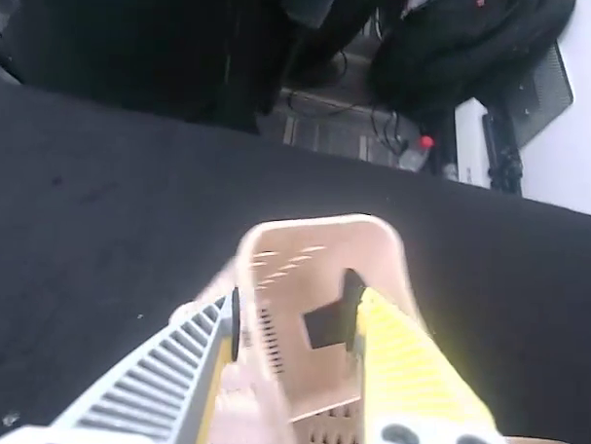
Query: Give the depth of the surface at x=396, y=210 relative to the camera.
1) 40 cm
2) 20 cm
Result: 1) 40 cm
Query: Give me the depth of the surface at x=363, y=81.
1) 42 cm
2) 77 cm
3) 254 cm
4) 140 cm
Result: 4) 140 cm
Query: Estimate how far from the lens the surface at x=159, y=343 is.
1) 16 cm
2) 10 cm
Result: 2) 10 cm
Query: depth of the surface at x=133, y=227
1) 35 cm
2) 63 cm
Result: 1) 35 cm
Query: Tell me the distance from the viewpoint to the surface at x=421, y=429.
1) 8 cm
2) 13 cm
Result: 1) 8 cm
Query: Which one is closer to the lens, the surface at x=57, y=322 or the surface at x=201, y=405, in this image?
1) the surface at x=57, y=322
2) the surface at x=201, y=405
Result: 2) the surface at x=201, y=405
